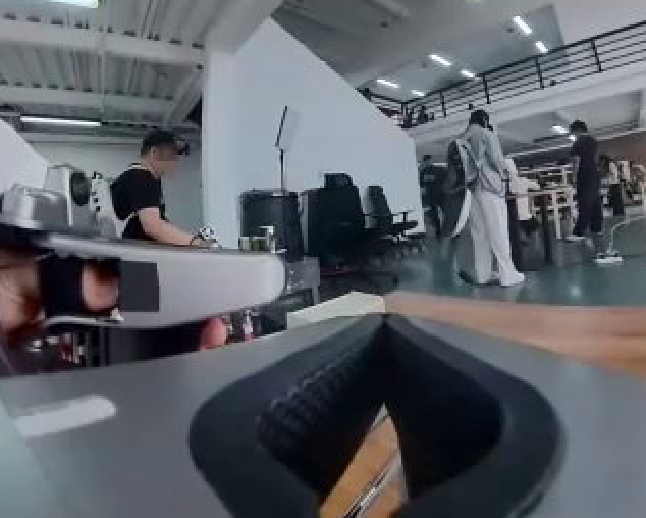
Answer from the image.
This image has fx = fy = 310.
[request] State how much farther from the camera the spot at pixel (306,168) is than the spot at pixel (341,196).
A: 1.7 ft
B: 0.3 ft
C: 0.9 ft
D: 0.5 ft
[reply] A
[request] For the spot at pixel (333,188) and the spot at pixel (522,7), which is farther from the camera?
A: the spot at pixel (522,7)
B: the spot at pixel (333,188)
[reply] A
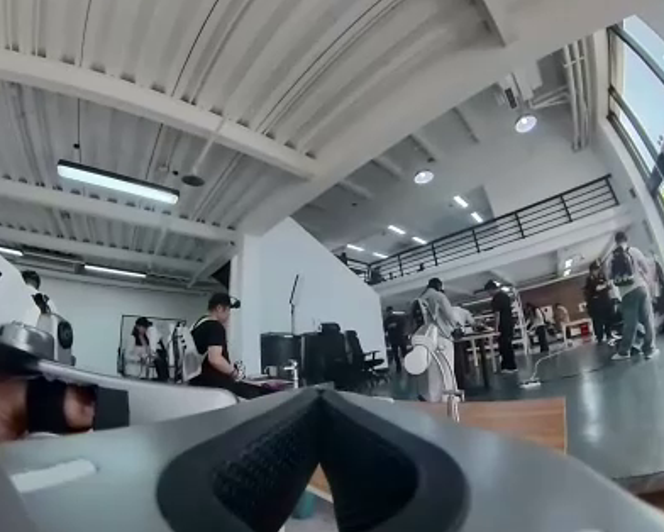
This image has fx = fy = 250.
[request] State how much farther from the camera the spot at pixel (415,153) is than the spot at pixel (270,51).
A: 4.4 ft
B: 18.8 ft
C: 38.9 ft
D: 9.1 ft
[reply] B
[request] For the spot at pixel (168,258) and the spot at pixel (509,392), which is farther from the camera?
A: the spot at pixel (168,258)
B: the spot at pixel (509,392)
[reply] A
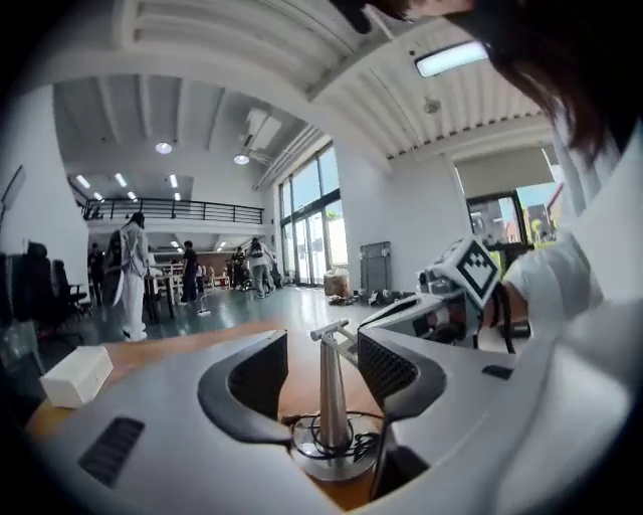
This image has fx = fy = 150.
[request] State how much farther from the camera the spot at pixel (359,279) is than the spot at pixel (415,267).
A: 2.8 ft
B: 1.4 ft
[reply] A
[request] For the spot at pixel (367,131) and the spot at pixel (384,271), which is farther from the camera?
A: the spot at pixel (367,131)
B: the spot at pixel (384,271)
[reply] B
